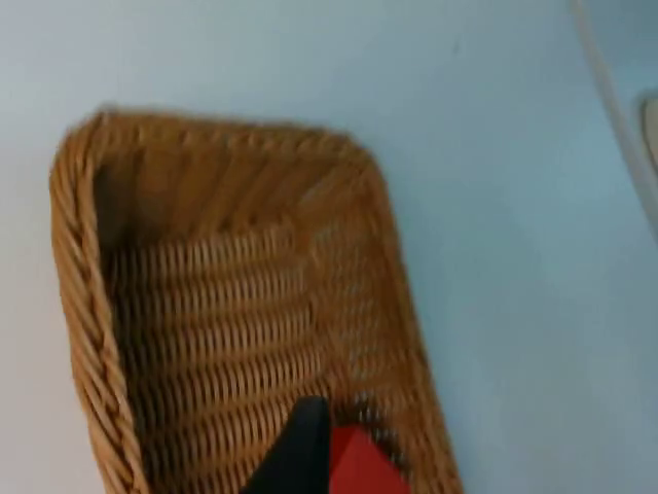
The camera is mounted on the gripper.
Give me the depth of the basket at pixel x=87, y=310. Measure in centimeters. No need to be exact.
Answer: 26 centimeters, roughly.
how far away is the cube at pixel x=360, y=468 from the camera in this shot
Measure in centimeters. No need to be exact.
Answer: 33 centimeters, roughly.
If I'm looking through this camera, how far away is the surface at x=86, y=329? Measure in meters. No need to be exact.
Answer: I'd say 0.26 meters.
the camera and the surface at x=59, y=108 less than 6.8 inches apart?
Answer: Nope.
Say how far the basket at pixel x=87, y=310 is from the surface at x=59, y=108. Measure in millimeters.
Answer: I get 136 millimeters.
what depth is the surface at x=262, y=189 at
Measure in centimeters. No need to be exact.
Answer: Close to 37 centimeters.
